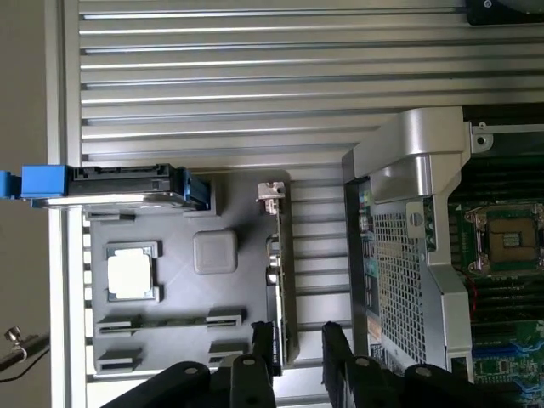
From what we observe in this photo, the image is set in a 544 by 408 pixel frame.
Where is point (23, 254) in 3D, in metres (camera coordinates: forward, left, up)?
(0.457, 0.342, -0.064)

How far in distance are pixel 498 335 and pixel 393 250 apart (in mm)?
192

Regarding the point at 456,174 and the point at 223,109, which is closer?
the point at 456,174

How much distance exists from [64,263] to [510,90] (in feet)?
1.812

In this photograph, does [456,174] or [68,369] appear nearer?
[456,174]

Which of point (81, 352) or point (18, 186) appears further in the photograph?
point (81, 352)

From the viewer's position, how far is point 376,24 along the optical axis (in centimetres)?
39.5

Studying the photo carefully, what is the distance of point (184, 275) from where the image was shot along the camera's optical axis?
359mm

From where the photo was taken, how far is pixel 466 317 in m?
0.206

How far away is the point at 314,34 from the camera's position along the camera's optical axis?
1.280ft

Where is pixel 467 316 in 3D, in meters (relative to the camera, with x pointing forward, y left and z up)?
(0.206, -0.122, -0.067)

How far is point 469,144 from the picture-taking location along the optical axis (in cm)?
21.4

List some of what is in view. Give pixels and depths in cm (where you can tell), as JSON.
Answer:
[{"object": "CPU", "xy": [131, 276], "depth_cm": 34.2}, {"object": "drive", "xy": [127, 184], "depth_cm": 21.6}, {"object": "gpu", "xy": [285, 273]}, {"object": "holder", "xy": [169, 289], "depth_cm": 35.8}, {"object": "case wall", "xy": [399, 254], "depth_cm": 26.6}, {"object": "slatted table", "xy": [254, 86], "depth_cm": 38.3}]

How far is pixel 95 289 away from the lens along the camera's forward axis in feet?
1.157

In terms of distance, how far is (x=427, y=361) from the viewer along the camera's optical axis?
0.755ft

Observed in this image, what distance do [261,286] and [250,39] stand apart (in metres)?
0.282

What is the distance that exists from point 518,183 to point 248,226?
30.3cm

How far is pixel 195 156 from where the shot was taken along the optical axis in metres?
0.376
